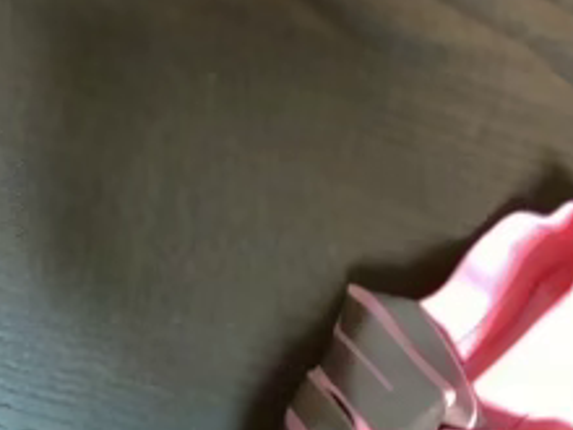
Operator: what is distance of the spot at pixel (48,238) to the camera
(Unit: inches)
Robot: 8.2
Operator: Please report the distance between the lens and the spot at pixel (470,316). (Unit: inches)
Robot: 8.9
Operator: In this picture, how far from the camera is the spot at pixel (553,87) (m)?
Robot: 0.243
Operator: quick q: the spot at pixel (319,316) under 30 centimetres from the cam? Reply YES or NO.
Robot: YES.
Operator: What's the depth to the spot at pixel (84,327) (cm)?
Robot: 21.0
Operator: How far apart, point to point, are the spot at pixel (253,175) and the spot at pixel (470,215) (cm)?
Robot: 6.1
